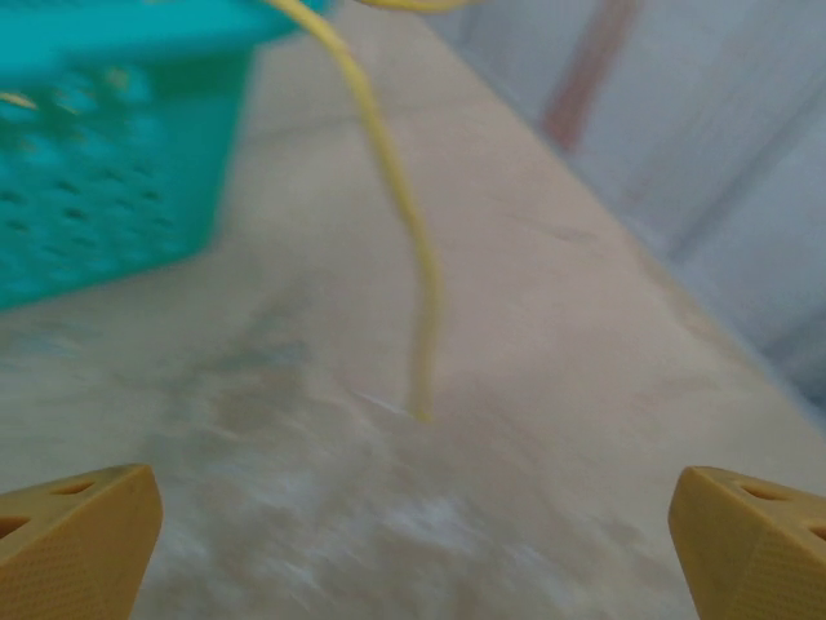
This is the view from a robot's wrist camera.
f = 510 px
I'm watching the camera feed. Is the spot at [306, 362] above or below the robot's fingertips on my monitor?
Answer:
above
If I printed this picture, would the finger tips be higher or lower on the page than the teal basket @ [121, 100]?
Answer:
lower
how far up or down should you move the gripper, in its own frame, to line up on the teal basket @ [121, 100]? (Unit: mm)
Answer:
64 up
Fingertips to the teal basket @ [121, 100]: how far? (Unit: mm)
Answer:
100
